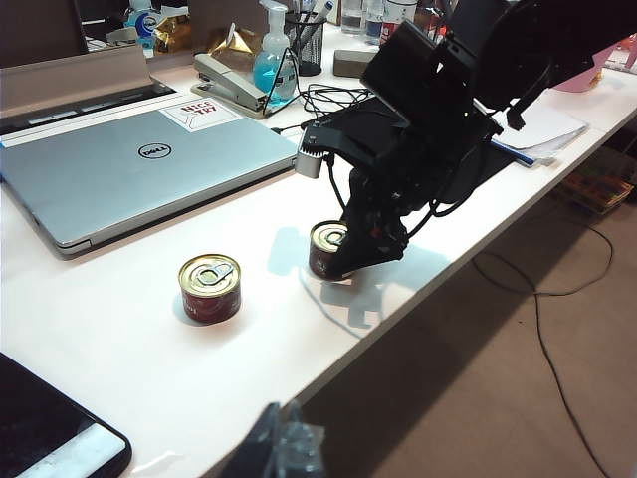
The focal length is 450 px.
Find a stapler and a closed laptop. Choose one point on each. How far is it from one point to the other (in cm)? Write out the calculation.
Stapler: at (232, 80), depth: about 74.0 cm
Closed laptop: at (138, 164), depth: about 55.8 cm
Gap in the image plane: about 18.5 cm
Depth gap = 74.0 - 55.8 = 18.2 cm
Total distance = sqrt(gap in the image plane^2 + depth gap^2) = sqrt(18.5^2 + 18.2^2) = 26.0 cm
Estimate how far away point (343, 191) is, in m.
0.593
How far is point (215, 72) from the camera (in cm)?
75.0
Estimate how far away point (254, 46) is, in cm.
86.9
